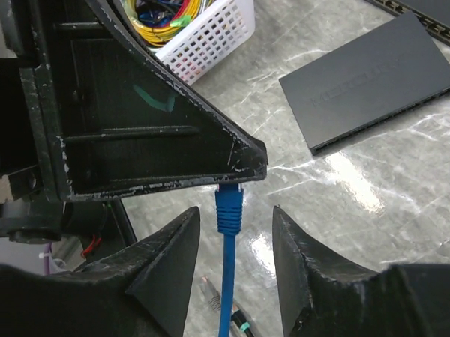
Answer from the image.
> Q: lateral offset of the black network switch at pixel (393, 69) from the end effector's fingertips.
Just about 160 mm to the right.
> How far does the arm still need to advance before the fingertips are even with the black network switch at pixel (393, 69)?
206 mm more.
